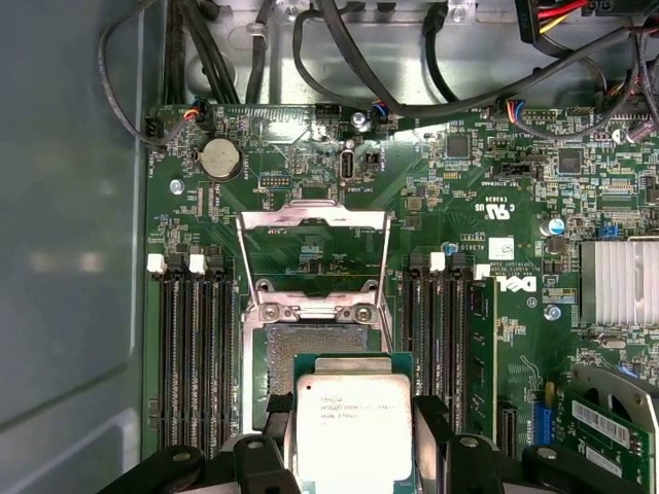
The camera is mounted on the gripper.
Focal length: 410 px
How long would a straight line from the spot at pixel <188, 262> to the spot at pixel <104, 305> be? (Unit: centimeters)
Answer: 4.4 centimeters
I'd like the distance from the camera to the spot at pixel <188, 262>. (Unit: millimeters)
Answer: 210 millimeters
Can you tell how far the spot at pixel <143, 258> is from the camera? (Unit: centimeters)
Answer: 21.3 centimeters
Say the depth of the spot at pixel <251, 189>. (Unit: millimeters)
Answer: 213 millimeters
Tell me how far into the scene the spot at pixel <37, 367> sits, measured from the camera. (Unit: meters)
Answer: 0.140 meters
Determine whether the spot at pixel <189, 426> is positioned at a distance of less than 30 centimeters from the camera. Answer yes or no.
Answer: yes
